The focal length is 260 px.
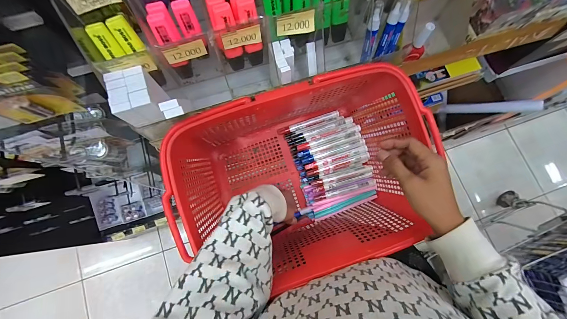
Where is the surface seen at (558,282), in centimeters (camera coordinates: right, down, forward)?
(68.6, 30.6, 64.5)

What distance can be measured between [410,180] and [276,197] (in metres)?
0.202

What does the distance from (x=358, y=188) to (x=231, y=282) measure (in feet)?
1.170

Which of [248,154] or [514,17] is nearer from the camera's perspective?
[514,17]

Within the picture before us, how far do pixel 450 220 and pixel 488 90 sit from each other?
3.290 ft

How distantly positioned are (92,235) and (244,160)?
2.786ft

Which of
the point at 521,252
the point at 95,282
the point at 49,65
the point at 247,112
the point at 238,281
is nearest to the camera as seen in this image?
the point at 238,281

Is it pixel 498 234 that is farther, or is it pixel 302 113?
pixel 498 234

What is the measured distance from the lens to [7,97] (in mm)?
305

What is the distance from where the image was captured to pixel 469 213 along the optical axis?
1.405 metres

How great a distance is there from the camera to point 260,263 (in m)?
0.351

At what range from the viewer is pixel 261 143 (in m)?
0.589

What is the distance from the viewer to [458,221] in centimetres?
33.3

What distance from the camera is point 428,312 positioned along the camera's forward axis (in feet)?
0.885

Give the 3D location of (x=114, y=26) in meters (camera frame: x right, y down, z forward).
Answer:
(-0.209, -0.164, 0.319)

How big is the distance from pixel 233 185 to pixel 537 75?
41.57 inches

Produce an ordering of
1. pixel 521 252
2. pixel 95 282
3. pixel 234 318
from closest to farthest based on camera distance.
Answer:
1. pixel 234 318
2. pixel 521 252
3. pixel 95 282

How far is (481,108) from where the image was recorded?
1.118 meters

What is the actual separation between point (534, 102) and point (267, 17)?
1.119m

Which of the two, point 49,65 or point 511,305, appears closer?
point 511,305

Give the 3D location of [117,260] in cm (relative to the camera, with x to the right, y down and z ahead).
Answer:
(-84.3, 51.2, 131.2)

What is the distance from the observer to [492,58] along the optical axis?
0.650 meters

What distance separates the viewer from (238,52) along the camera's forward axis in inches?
14.81
